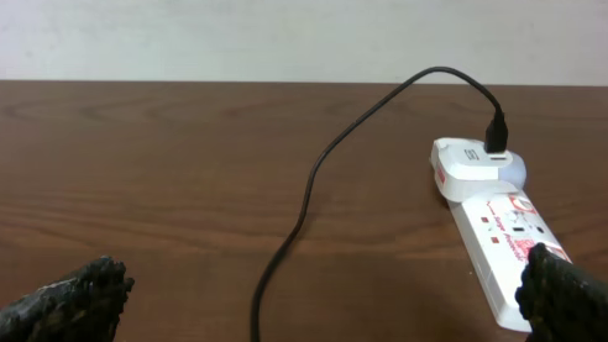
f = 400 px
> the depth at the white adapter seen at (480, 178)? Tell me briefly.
About 31.2 cm from the camera.
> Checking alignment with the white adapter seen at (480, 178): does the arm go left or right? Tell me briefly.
Right for the white adapter seen at (480, 178).
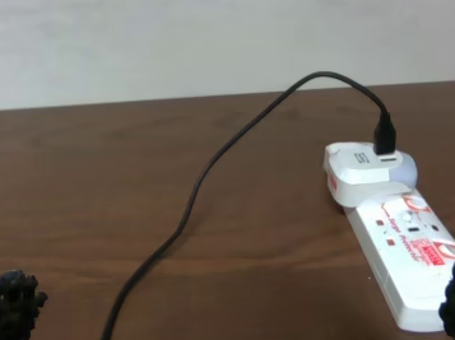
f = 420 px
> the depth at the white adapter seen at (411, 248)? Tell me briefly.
About 29.4 cm from the camera.
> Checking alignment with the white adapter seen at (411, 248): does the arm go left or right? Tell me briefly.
Right for the white adapter seen at (411, 248).
